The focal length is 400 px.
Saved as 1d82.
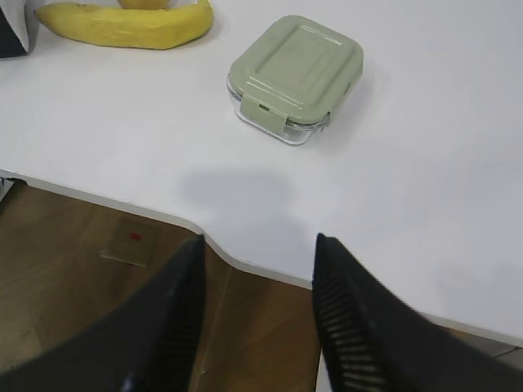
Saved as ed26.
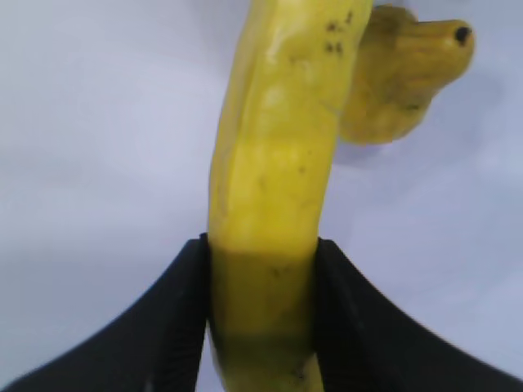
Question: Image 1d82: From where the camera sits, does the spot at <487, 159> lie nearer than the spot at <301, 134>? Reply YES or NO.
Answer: NO

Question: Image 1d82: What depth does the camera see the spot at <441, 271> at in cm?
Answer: 35.8 cm

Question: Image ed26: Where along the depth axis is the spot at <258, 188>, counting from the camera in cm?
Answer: 9.4 cm

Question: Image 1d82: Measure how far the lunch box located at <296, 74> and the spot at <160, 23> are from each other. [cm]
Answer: 16.5 cm

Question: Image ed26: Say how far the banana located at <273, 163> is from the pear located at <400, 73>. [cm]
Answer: 11.7 cm

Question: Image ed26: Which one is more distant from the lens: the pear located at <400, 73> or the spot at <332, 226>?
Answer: The spot at <332, 226>

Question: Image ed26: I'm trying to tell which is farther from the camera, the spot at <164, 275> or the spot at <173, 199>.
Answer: The spot at <173, 199>

